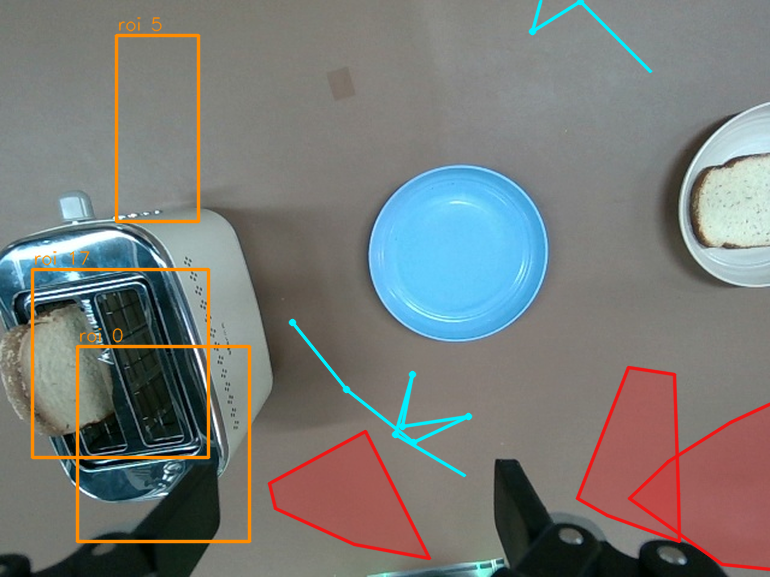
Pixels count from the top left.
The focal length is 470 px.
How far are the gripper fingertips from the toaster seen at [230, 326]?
Roughly 327 mm.
